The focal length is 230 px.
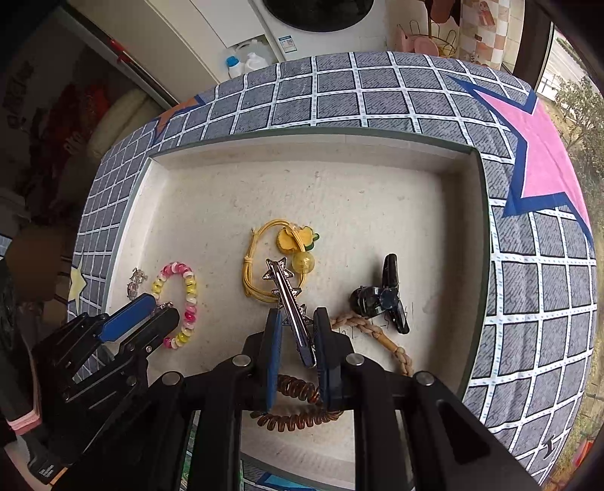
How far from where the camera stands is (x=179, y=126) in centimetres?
24.6

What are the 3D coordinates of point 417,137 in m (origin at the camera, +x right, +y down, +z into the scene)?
(0.072, -0.071, 0.109)

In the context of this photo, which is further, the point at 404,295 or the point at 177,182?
the point at 177,182

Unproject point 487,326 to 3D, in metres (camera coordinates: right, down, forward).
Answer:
(0.117, 0.041, 0.101)

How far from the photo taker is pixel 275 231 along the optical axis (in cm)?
15.8

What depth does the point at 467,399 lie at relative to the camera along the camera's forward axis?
0.094 metres

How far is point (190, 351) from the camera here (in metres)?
0.161

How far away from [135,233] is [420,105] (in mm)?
300

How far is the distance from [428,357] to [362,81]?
0.236 meters

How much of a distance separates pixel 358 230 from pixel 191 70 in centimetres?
111.1

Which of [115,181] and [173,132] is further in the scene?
[115,181]

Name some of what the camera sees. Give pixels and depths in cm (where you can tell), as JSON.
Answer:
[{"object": "silver star hair clip", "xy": [287, 291], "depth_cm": 13.1}, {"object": "yellow hair tie", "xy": [256, 272]}]

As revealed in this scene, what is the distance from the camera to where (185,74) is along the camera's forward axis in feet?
2.326

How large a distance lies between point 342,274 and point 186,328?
0.405ft

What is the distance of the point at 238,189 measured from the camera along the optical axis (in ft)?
0.586

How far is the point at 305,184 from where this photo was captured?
6.28 inches

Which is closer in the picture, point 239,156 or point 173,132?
point 239,156

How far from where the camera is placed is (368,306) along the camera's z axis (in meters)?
0.112
